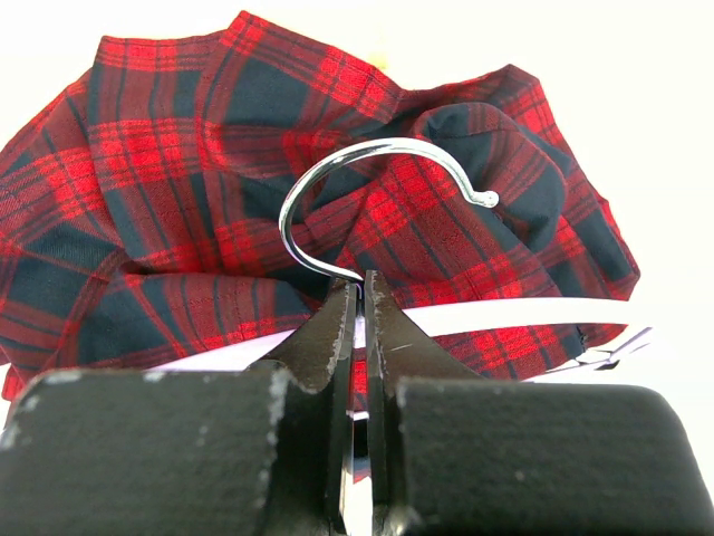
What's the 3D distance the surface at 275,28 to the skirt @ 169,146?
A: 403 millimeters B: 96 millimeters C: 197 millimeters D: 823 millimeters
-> B: 96 millimeters
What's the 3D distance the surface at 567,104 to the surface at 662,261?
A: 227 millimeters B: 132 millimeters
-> B: 132 millimeters
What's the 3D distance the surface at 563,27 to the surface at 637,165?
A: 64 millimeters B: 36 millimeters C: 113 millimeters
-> C: 113 millimeters
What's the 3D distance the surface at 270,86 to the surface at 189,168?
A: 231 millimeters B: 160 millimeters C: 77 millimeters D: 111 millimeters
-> C: 77 millimeters
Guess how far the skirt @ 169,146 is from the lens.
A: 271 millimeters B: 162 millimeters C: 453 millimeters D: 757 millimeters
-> A: 271 millimeters
